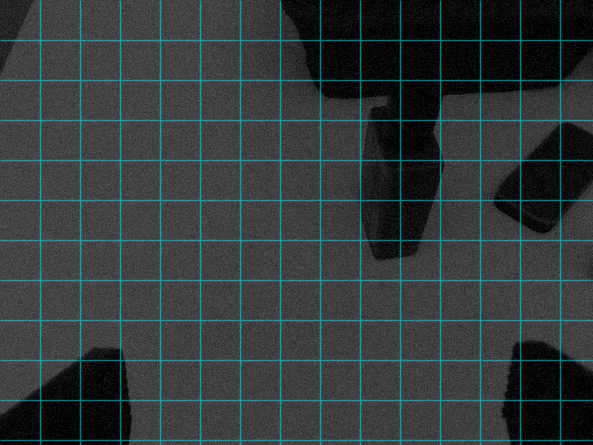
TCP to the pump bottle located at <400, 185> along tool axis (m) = 0.22
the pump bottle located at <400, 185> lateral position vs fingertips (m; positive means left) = -0.06
